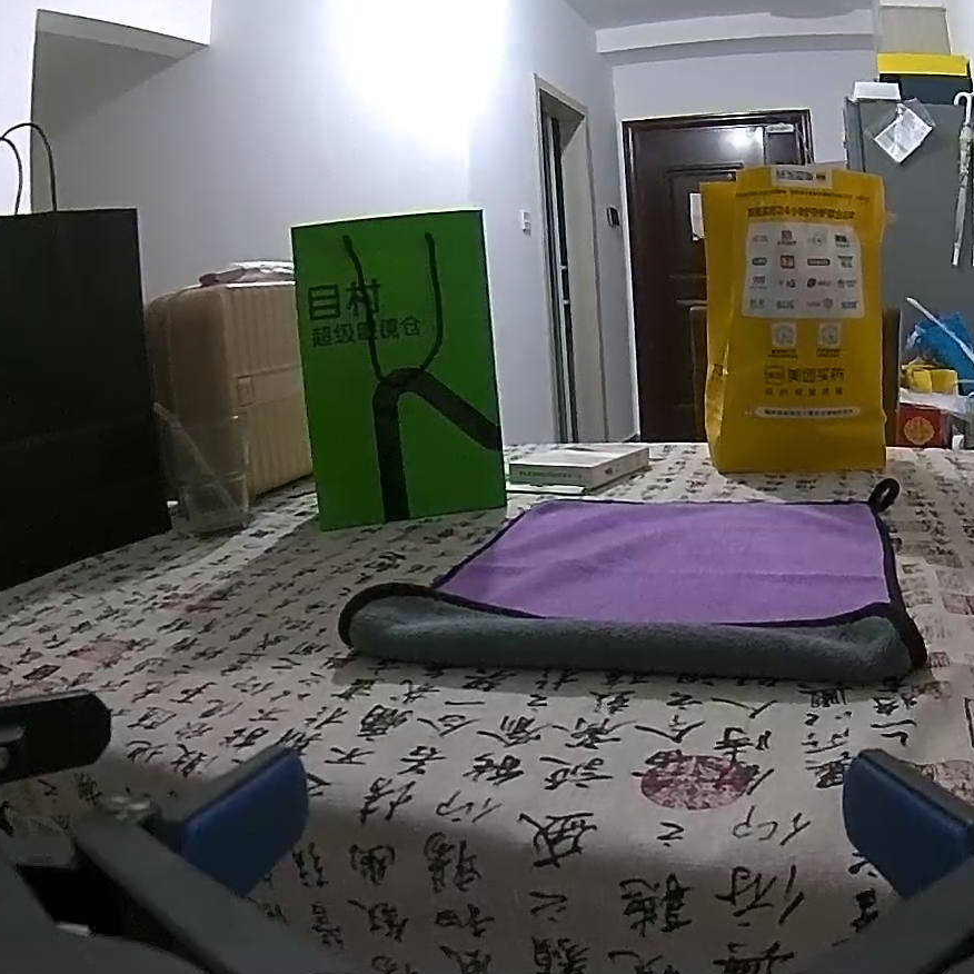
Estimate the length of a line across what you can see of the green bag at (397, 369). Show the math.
Real span ≈ 16.7 cm
Opposite edges: (304, 378), (493, 361)
Span in the image = sqrt((493 - 304)^2 + (378 - 361)^2) = 190 px
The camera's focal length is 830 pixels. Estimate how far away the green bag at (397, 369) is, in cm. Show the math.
Distance from the camera = focal length * real span / span in the image = 830 * 16.7 / 190 = 73.0 cm
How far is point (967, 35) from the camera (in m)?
2.596
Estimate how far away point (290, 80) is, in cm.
303.6
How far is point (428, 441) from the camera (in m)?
0.716
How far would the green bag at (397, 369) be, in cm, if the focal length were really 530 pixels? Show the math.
Distance from the camera = focal length * real span / span in the image = 530 * 16.7 / 190 = 46.6 cm
